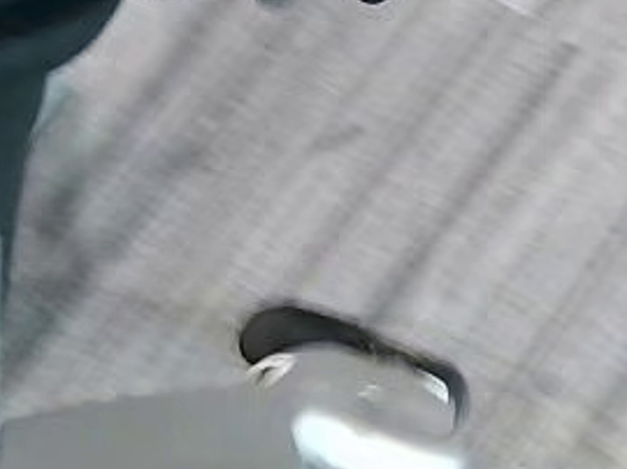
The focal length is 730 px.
How much distance separates the camera from the spot at pixel (x=224, y=207)? In inches, please.
=> 24.6
the spot at pixel (x=96, y=258) further from lens than the spot at pixel (x=3, y=284)
Reply YES or NO.
=> YES
distance from camera to the spot at pixel (x=310, y=149)? In inches, please.
=> 24.6
What distance is the spot at pixel (x=61, y=312) from the camera at? In inches, please.
=> 24.6
How much is the distance from the spot at pixel (x=310, y=149) to the spot at pixel (x=96, y=258)? In inches, please.
=> 8.1
